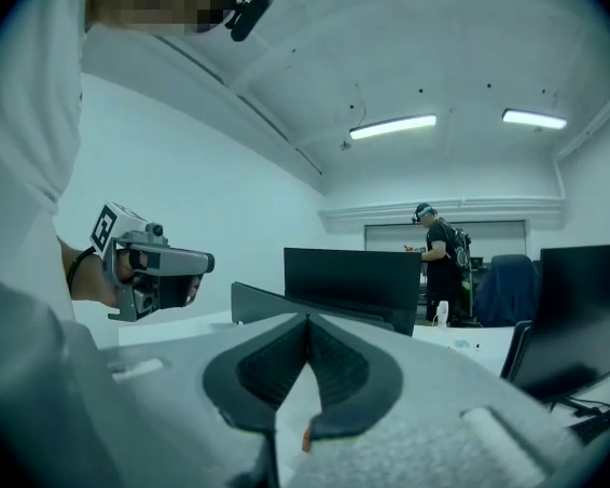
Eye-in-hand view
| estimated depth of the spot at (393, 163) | 3.0 m |
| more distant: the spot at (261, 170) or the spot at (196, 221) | the spot at (261, 170) |
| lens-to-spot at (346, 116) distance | 2.2 m |
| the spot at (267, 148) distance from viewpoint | 2.4 m |
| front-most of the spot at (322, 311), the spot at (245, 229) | the spot at (322, 311) |
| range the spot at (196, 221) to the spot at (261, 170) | 1.2 m |
